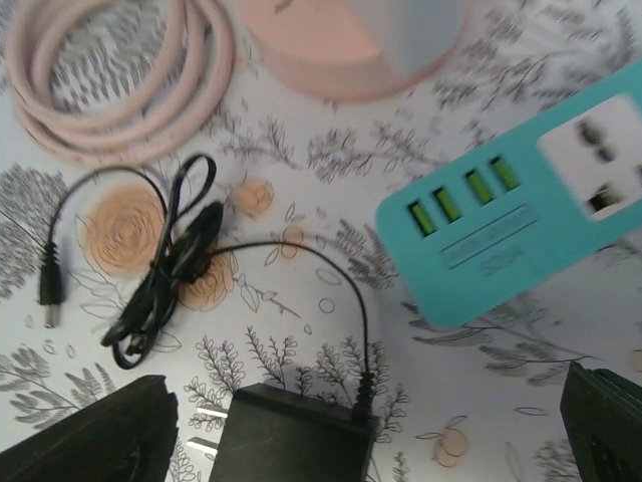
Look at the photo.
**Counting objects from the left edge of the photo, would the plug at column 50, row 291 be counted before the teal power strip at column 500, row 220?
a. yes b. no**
a

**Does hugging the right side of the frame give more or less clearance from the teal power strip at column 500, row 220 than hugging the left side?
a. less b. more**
a

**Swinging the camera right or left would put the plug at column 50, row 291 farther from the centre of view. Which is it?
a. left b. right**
b

